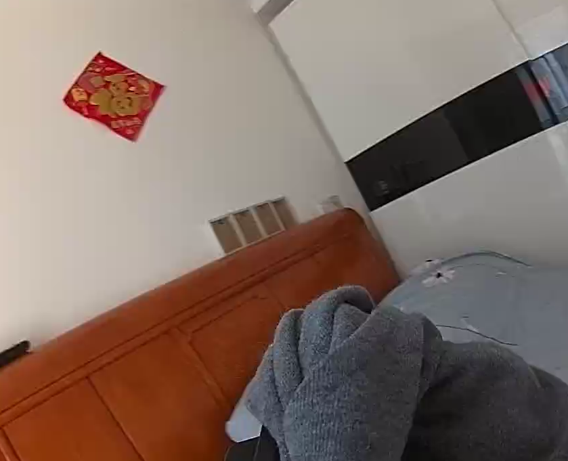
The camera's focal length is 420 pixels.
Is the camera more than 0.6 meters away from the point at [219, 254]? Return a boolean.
True
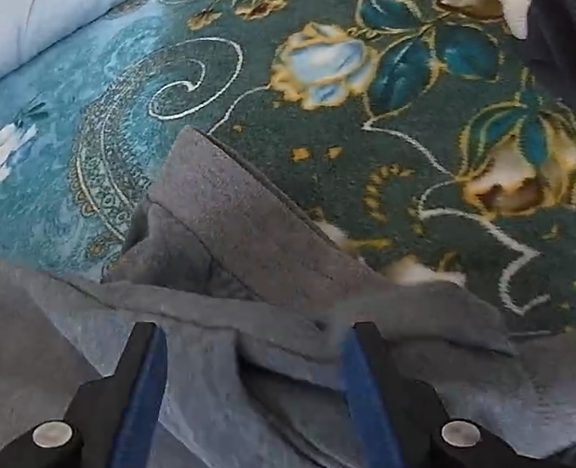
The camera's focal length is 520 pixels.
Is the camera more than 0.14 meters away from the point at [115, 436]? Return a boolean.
False
